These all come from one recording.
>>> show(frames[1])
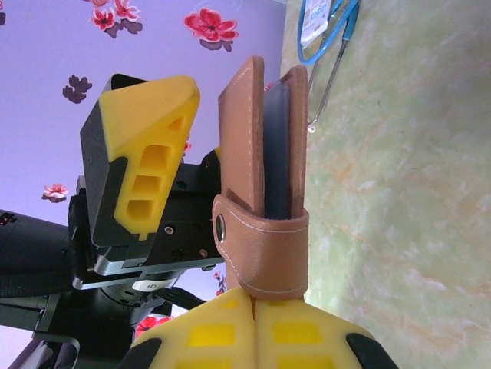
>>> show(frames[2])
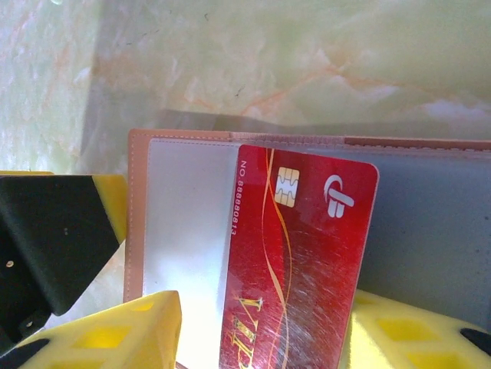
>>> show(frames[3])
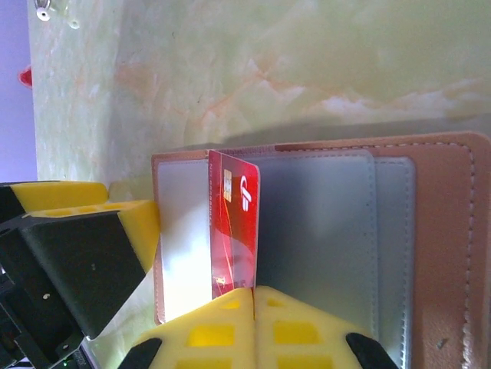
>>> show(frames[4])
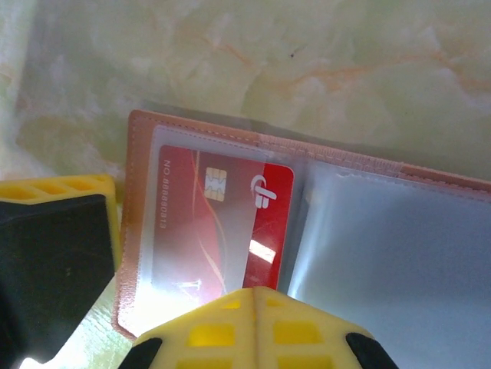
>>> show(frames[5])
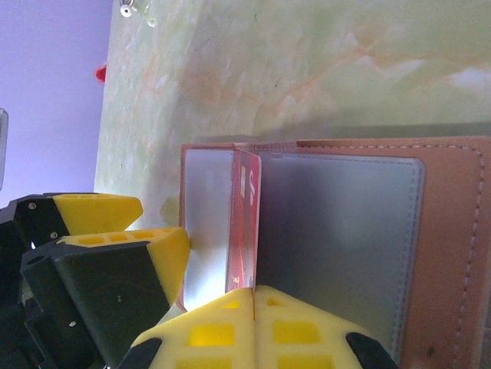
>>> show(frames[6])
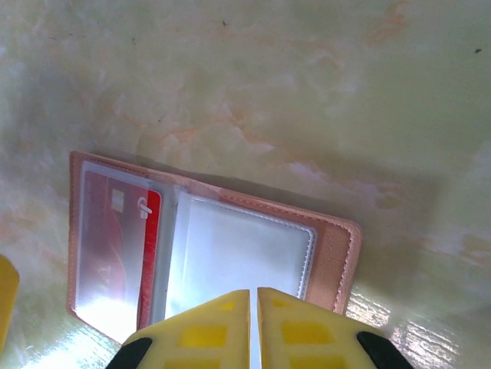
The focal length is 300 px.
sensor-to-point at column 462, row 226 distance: 0.10 m
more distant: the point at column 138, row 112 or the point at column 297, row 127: the point at column 138, row 112
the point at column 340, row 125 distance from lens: 0.11 m
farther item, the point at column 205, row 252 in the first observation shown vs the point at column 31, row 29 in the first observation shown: the point at column 31, row 29 in the first observation shown
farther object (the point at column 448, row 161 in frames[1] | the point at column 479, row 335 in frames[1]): the point at column 448, row 161 in frames[1]
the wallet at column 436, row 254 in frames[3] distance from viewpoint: 0.07 m
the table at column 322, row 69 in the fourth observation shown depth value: 0.09 m
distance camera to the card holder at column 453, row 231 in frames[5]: 0.07 m
